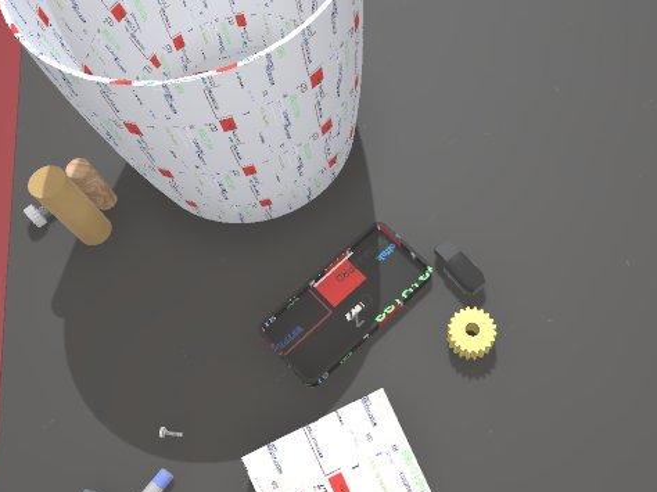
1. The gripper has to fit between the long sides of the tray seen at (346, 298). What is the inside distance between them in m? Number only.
0.058
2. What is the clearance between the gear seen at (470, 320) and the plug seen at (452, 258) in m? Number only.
0.014
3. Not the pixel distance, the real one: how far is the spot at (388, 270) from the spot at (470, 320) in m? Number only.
0.078
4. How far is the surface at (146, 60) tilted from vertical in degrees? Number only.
8
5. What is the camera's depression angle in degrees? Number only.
63
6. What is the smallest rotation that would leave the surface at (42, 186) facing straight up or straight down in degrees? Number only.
0
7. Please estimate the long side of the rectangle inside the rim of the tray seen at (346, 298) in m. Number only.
0.126
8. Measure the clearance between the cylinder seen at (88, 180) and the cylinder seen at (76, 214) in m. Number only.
0.006
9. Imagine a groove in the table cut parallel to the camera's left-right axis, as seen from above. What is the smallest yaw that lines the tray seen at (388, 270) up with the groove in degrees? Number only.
42
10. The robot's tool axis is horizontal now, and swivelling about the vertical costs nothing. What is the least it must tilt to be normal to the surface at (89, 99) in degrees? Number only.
1
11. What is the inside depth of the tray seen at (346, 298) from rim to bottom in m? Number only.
0.008
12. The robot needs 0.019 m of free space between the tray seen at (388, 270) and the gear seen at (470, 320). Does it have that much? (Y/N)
Y
